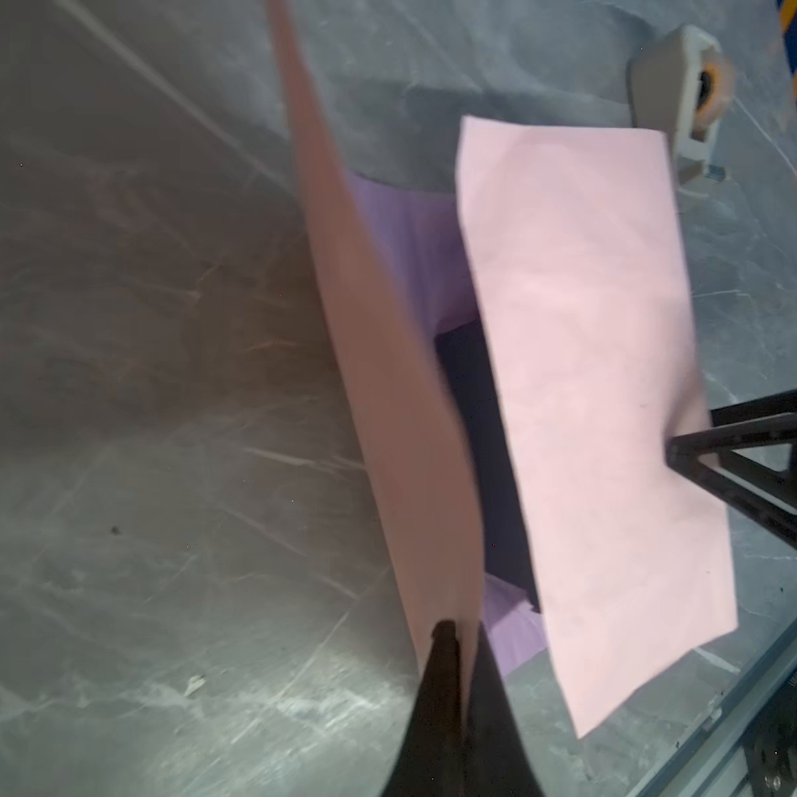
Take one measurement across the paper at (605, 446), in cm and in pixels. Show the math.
Real size ≈ 25.1 cm
Edges: (555, 128), (643, 683)
Apparent size = √((643 − 555)² + (683 − 128)²) = 562 px
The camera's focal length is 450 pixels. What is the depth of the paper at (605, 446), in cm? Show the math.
Distance = focal length × real size / apparent size = 450 × 25.1 / 562 = 20.1 cm
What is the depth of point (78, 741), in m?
0.165
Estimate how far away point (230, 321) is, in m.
0.203
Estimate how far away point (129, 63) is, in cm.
19.2
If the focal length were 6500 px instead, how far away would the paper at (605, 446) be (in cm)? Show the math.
Distance = focal length × real size / apparent size = 6500 × 25.1 / 562 = 290.3 cm
